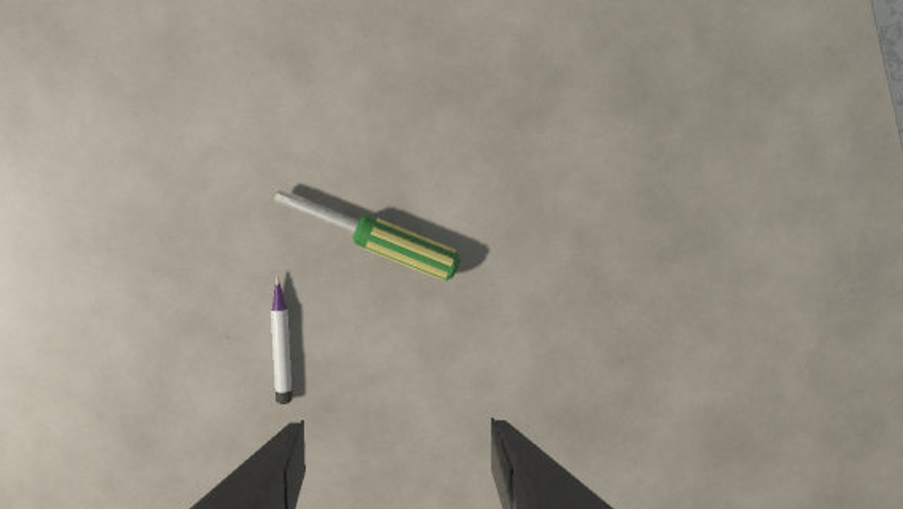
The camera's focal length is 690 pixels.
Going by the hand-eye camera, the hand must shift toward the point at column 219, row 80 up.
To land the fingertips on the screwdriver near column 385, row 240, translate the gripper 0.2 inches to the left, 0.3 inches up and 11.4 inches forward.
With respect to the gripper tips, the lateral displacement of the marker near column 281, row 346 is 3.0 inches to the left.
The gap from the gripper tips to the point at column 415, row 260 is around 11.4 inches.
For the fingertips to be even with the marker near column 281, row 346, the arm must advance 11.8 inches.
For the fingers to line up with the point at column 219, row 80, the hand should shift 4.4 inches to the left.
